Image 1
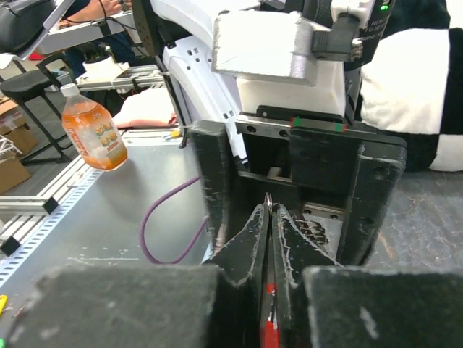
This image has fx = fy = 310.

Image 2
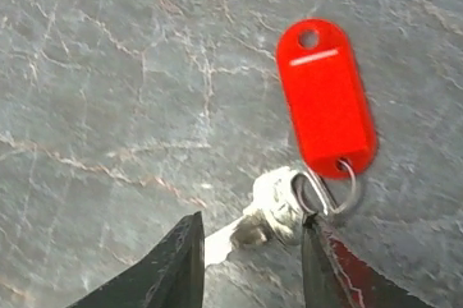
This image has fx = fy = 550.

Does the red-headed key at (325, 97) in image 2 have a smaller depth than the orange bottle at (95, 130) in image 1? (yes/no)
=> yes
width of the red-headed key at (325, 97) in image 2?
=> 0.9 in
